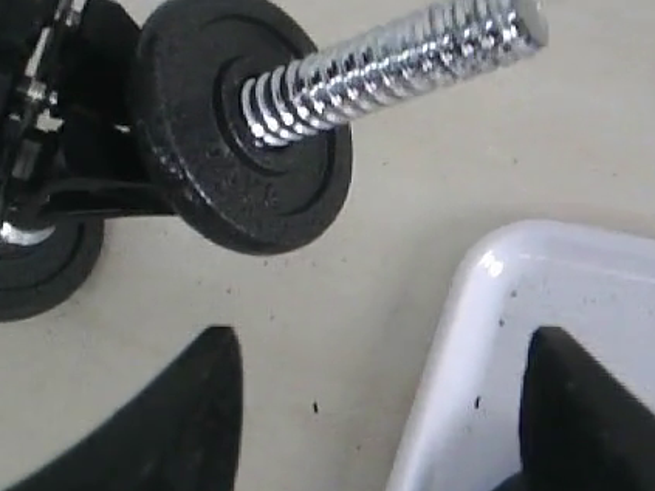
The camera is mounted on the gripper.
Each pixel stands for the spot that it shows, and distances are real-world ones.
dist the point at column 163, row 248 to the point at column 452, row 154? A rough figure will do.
About 142mm.
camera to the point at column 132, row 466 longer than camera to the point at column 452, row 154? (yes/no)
No.
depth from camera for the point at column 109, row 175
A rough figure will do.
About 232mm.
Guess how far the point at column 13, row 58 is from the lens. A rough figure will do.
About 220mm.
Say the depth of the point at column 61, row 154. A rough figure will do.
About 229mm.
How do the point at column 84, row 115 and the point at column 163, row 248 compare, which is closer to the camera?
The point at column 84, row 115.
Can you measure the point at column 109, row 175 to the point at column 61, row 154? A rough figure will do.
About 15mm.
